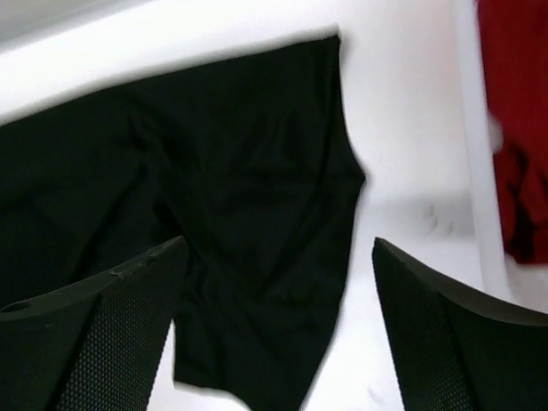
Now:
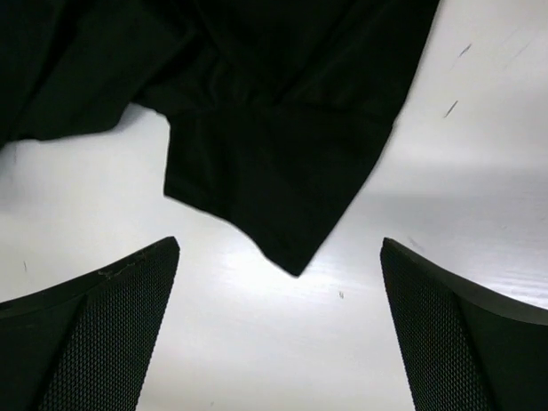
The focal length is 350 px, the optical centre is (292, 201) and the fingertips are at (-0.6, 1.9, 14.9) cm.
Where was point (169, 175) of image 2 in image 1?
[177, 365]
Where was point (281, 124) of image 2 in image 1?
[260, 316]
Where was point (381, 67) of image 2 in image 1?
[323, 270]
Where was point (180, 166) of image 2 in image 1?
[186, 357]
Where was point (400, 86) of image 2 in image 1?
[338, 282]
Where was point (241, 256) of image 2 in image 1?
out of view
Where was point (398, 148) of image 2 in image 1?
[345, 326]
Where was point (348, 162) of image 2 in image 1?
[311, 340]
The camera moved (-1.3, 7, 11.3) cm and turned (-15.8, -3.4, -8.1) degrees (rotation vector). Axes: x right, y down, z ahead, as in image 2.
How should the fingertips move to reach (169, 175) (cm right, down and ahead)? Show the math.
Match in image 1: (177, 365)
Lens distortion: small
Corrected for the turn = (177, 365) rotated by (15.8, 3.4, 8.1) degrees = (194, 243)
Parallax in y = 243 - 175 = 68 px
Pixels from centre = 243 - 201 = 42 px
Depth = (focal length × move down - pixels from centre × move ahead) / parallax = (350 × 7 - 42 × 11.3) / 68 = (2450 - 474.6) / 68 = 1975.4 / 68 = 29.1 cm
Right of the camera = (x - centre x) × depth / focal length = (169 - 292) × 29.1 / 350 = -10.2 cm
Down from the camera = (y - centre y) × depth / focal length = (175 - 201) × 29.1 / 350 = -2.2 cm
Offset = (right, down, depth) - fingertips = (-10.2, -2.2, 29.1) - (-0.6, 1.9, 14.9) = (-9.6, -4.1, 14.2) cm
Is that point where the fingertips would close? no
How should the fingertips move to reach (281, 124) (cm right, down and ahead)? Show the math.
Match in image 1: (260, 316)
Lens distortion: small
Corrected for the turn = (260, 316) rotated by (15.8, 3.4, 8.1) degrees = (274, 212)
Parallax in y = 212 - 124 = 88 px
Pixels from centre = 212 - 201 = 11 px
Depth = (focal length × move down - pixels from centre × move ahead) / parallax = (350 × 7 - 11 × 11.3) / 88 = (2450 - 124.3) / 88 = 2325.7 / 88 = 26.4 cm
Right of the camera = (x - centre x) × depth / focal length = (281 - 292) × 26.4 / 350 = -0.8 cm
Down from the camera = (y - centre y) × depth / focal length = (124 - 201) × 26.4 / 350 = -5.8 cm
Offset = (right, down, depth) - fingertips = (-0.8, -5.8, 26.4) - (-0.6, 1.9, 14.9) = (-0.2, -7.7, 11.5) cm
Is that point where the fingertips would close? no
